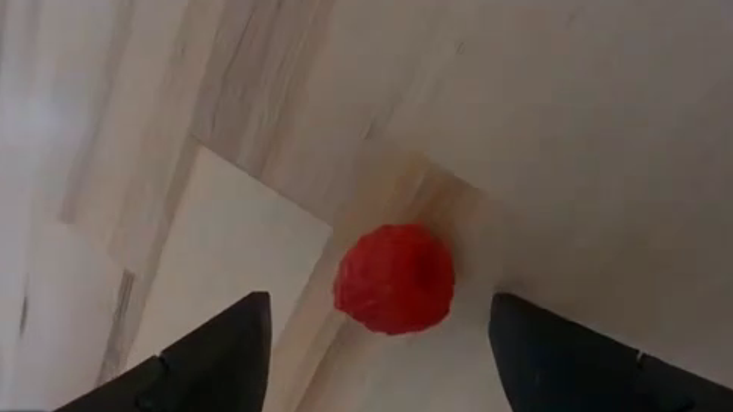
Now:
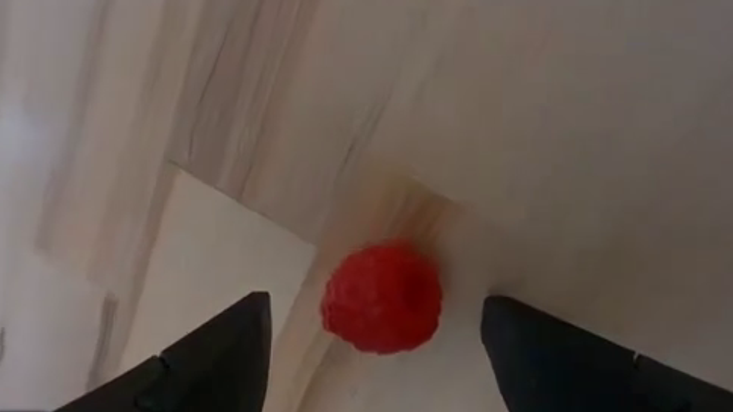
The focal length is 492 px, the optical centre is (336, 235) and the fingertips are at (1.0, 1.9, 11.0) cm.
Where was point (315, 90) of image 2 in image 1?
[337, 72]
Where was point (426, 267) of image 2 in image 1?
[440, 249]
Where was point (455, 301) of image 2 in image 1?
[467, 285]
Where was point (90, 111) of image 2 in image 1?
[117, 88]
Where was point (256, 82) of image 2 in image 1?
[280, 62]
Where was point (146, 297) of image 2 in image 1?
[161, 275]
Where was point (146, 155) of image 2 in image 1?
[170, 131]
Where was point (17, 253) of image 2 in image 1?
[41, 227]
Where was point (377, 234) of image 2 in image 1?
[393, 215]
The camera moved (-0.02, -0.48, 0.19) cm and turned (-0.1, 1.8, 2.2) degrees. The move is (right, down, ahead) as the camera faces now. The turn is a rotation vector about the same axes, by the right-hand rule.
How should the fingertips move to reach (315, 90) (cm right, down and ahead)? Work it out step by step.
In image 1: (337, 72)
Lens distortion: small
Without the rotation = (337, 72) rotated by (0.1, -1.8, -2.2) degrees = (315, 71)
Shift in y = 71 − 90 = -19 px
Pixels from centre = 71 − 235 = -164 px
Depth = (focal length × move down − pixels from centre × move ahead) / shift = (492 × (-0.48) − (-164) × 0.19) / (-19) = (-236.16 − (-31.16)) / (-19) = -205 / (-19) = 10.8 cm
Right of the camera = (x − centre x) × depth / focal length = (315 − 336) × 10.8 / 492 = -0.5 cm
Down from the camera = (y − centre y) × depth / focal length = (90 − 235) × 10.8 / 492 = -3.2 cm
Offset = (right, down, depth) − fingertips = (-0.5, -3.2, 10.8) − (1.0, 1.9, 11.0) = (-1.5, -5.1, -0.2) cm
Between the fingers? no
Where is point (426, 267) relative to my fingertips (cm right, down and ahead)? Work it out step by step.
In image 1: (440, 249)
Lens distortion: small
Without the rotation = (440, 249) rotated by (0.1, -1.8, -2.2) degrees = (424, 244)
Shift in y = 244 − 267 = -23 px
Pixels from centre = 244 − 235 = 9 px
Depth = (focal length × move down − pixels from centre × move ahead) / shift = (492 × (-0.48) − 9 × 0.19) / (-23) = (-236.16 − 1.71) / (-23) = -237.87 / (-23) = 10.3 cm
Right of the camera = (x − centre x) × depth / focal length = (426 − 336) × 10.3 / 492 = 1.9 cm
Down from the camera = (y − centre y) × depth / focal length = (267 − 235) × 10.3 / 492 = 0.7 cm
Offset = (right, down, depth) − fingertips = (1.9, 0.7, 10.3) − (1.0, 1.9, 11.0) = (0.9, -1.2, -0.7) cm
Between the fingers? maybe
